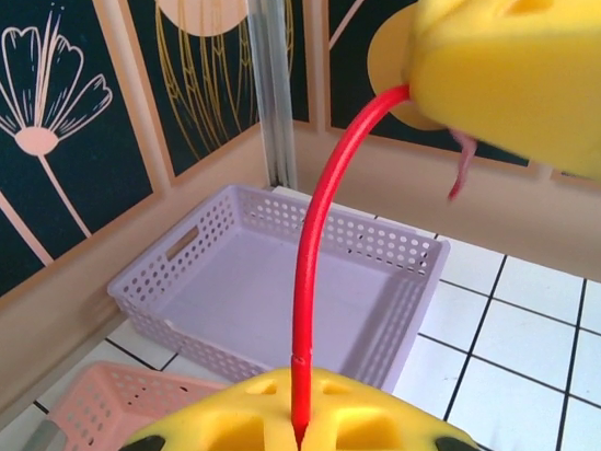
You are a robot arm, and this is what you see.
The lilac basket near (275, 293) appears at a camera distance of 22.9 inches.
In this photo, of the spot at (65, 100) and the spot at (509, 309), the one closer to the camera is the spot at (65, 100).
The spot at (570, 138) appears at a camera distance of 2.6 inches.
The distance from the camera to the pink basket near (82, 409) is 15.8 inches.
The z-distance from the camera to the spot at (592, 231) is 23.5 inches.
